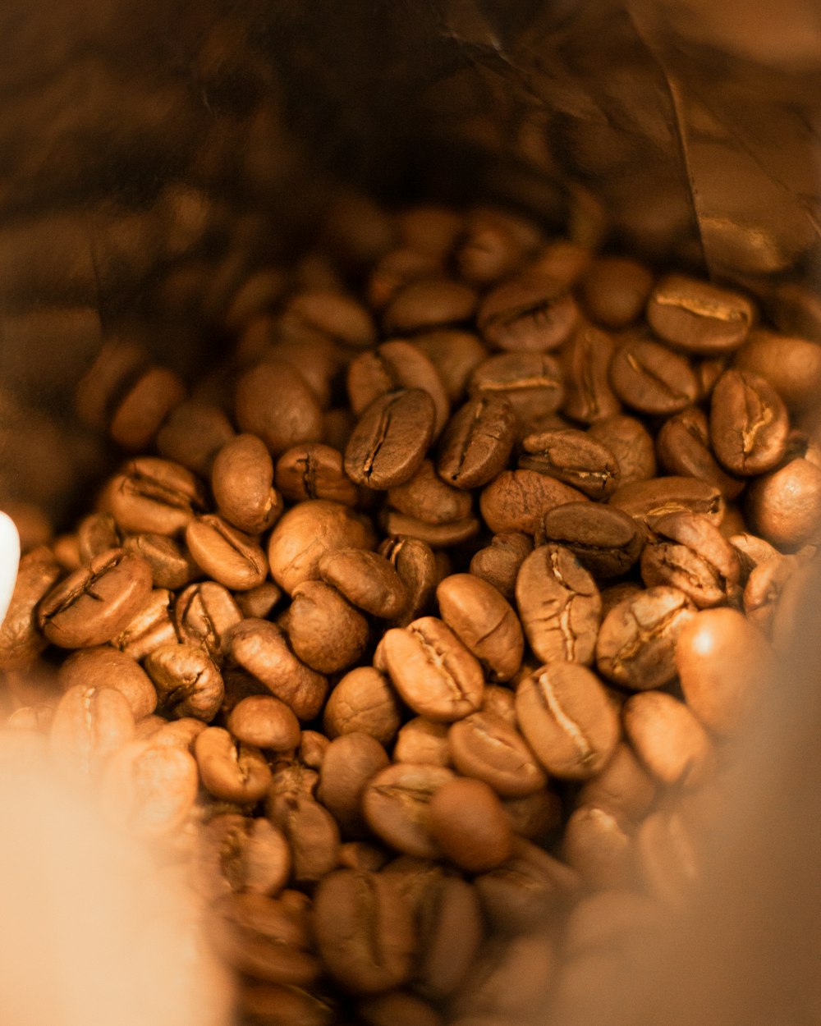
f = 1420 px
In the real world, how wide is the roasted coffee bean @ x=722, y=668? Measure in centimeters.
0.8 cm

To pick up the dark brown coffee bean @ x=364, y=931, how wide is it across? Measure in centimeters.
0.8 cm

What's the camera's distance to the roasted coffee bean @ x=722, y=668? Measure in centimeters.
12.2 cm

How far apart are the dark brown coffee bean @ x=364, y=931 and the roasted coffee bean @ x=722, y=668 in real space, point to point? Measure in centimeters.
3.8 cm

